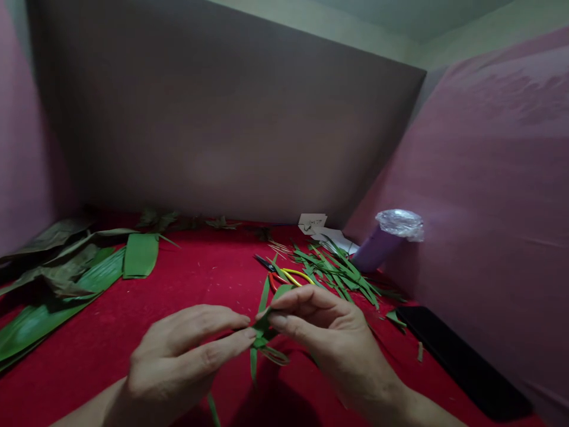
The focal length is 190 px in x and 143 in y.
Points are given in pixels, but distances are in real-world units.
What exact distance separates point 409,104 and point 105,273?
86.7cm

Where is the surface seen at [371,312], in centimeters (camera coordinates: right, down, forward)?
(16.7, 25.7, 38.4)

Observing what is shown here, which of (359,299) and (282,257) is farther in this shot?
(282,257)

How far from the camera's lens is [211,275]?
1.201 ft

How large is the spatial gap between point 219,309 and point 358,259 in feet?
1.389

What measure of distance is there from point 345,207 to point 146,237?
2.002ft

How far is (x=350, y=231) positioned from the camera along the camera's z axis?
67.7 cm

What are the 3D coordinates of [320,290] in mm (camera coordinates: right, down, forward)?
(34, 101, 186)

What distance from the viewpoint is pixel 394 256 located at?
517mm

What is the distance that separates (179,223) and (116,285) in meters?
0.249

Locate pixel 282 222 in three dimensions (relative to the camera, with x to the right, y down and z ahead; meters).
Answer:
(-0.010, 0.045, 0.676)

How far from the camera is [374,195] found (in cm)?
59.9

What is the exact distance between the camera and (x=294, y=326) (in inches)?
6.45

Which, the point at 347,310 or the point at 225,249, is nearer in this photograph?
the point at 347,310

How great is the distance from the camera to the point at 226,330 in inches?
5.97

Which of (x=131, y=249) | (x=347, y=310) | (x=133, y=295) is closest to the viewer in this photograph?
(x=347, y=310)

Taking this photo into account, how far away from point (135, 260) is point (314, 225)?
55.5 centimetres

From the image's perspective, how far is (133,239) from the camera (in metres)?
0.386

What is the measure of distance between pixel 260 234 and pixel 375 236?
0.993 feet

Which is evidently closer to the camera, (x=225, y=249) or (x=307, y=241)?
(x=225, y=249)

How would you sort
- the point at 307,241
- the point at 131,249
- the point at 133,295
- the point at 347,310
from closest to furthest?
the point at 347,310 → the point at 133,295 → the point at 131,249 → the point at 307,241

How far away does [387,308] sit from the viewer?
1.321 ft

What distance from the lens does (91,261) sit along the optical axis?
32.3cm
